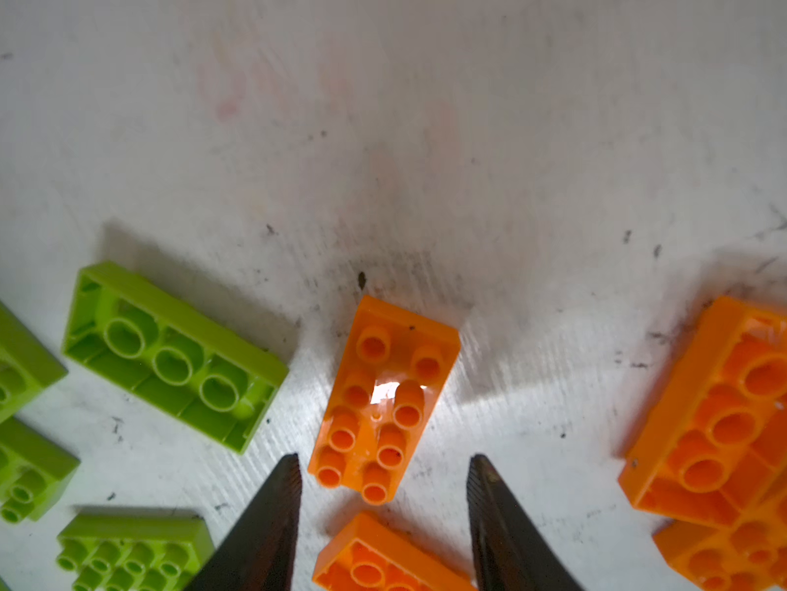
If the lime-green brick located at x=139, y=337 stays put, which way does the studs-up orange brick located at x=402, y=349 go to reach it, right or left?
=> left
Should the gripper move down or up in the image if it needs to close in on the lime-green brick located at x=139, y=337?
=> up
